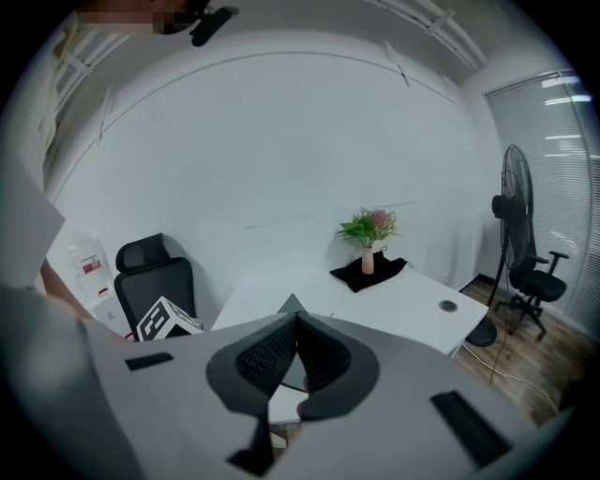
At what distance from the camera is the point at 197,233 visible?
24.31 inches

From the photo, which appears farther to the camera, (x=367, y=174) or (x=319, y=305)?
(x=367, y=174)

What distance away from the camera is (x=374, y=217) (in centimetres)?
56.6

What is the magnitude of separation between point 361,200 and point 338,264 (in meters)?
0.363

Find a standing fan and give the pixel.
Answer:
[513, 217]

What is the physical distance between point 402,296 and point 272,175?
730 millimetres

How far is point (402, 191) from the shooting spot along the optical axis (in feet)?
2.321

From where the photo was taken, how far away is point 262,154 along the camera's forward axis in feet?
1.921

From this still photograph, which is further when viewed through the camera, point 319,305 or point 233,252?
point 233,252

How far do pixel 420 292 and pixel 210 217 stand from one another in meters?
0.944

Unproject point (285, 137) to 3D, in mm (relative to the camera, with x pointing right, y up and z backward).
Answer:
(-63, 501, -581)

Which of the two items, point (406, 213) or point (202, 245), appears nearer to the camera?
point (202, 245)

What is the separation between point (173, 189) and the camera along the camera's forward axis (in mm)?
556

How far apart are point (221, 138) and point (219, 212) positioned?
14.44 inches

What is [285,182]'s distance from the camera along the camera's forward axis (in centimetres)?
62.6

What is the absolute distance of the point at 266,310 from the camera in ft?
1.630

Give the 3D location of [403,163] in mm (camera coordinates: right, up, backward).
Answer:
(633, 478, -675)

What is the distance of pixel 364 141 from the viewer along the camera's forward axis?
62.5cm
